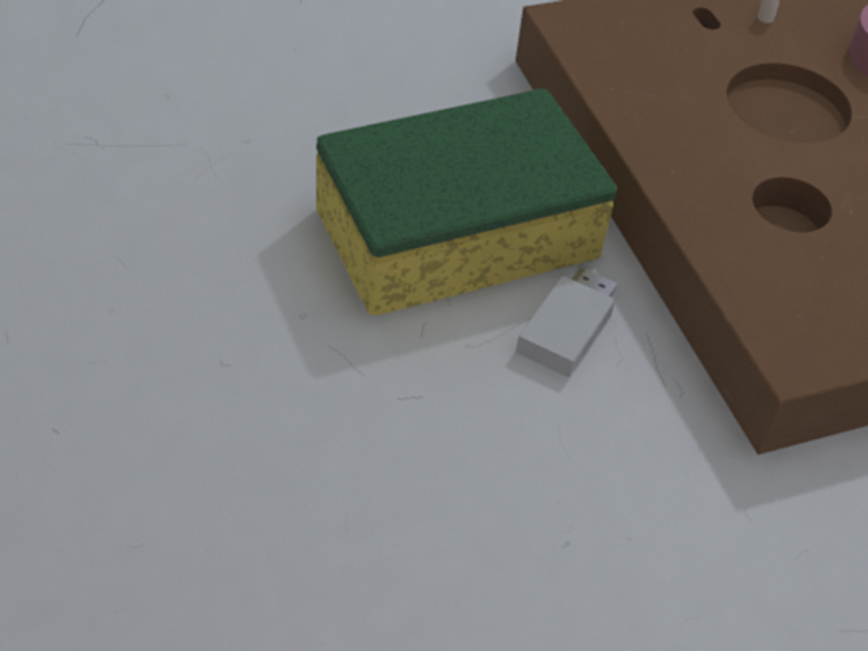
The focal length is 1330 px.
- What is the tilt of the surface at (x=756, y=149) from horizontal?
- 0°
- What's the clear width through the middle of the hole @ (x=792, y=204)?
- 2.7 centimetres
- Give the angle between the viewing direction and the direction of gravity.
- 42°
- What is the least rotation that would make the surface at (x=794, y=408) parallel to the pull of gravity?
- 0°
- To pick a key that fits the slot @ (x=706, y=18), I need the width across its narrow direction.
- 0.8 centimetres
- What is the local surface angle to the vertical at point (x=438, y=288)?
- 0°
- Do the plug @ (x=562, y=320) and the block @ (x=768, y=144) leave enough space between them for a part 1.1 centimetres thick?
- yes
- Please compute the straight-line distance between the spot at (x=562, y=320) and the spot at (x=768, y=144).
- 10.7 centimetres
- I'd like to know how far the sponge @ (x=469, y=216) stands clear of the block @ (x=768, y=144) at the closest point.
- 1.2 centimetres
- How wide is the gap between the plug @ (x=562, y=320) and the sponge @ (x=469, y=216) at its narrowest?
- 0.5 centimetres
